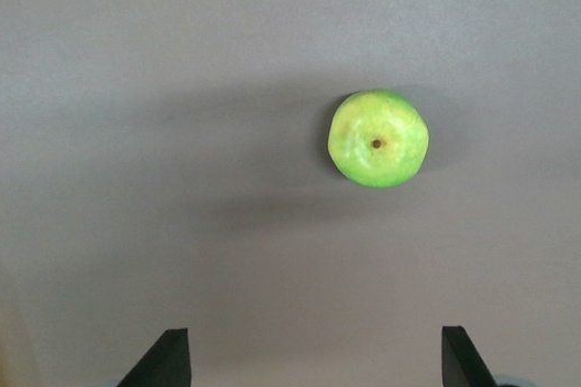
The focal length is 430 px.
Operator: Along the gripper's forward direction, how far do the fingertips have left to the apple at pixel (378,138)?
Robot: Approx. 17.2 centimetres.
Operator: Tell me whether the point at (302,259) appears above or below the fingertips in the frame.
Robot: In the frame, the point at (302,259) is above the fingertips.
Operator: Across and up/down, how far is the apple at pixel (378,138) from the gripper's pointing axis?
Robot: Move 3.9 centimetres right and 7.2 centimetres up.
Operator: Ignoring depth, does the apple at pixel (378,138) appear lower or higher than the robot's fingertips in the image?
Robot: The apple at pixel (378,138) is higher in the image.
